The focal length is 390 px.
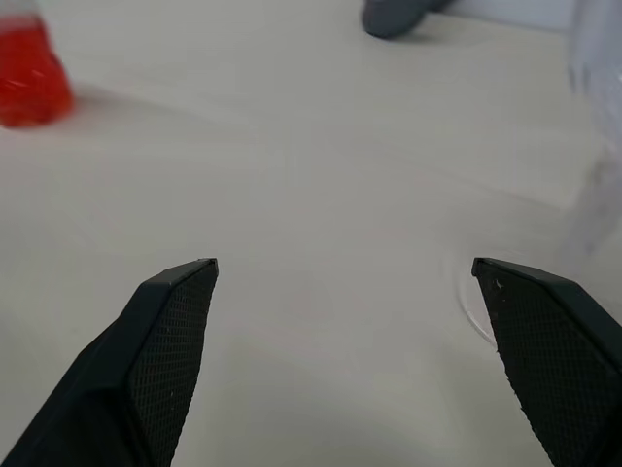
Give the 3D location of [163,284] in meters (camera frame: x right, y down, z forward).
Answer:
(-0.028, 0.010, 0.075)

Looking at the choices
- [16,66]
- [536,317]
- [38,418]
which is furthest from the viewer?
[16,66]

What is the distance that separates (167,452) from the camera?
67mm

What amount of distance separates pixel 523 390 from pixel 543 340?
14 mm

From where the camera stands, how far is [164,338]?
6.7 cm

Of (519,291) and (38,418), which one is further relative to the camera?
(519,291)

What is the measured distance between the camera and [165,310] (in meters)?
0.068

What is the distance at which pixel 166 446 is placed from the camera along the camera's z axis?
0.221 ft

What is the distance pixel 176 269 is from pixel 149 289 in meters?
0.021

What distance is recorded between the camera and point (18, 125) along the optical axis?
0.945 feet

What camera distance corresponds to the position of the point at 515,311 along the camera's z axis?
0.083 meters

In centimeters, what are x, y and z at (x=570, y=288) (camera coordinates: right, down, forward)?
(5.2, 1.1, 7.3)

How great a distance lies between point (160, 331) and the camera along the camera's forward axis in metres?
0.066

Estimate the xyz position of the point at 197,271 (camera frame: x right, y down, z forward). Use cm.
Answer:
(-2.5, 0.9, 8.7)

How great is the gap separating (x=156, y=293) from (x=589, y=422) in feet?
0.254

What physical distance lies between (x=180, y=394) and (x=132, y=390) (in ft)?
0.062

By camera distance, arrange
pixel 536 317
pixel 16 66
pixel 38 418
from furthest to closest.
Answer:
pixel 16 66 → pixel 536 317 → pixel 38 418

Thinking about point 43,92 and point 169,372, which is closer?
point 169,372

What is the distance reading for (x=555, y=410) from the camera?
6.9 cm

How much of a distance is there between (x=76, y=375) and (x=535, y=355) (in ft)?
0.272

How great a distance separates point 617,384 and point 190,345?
75mm

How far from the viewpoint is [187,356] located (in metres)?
0.078
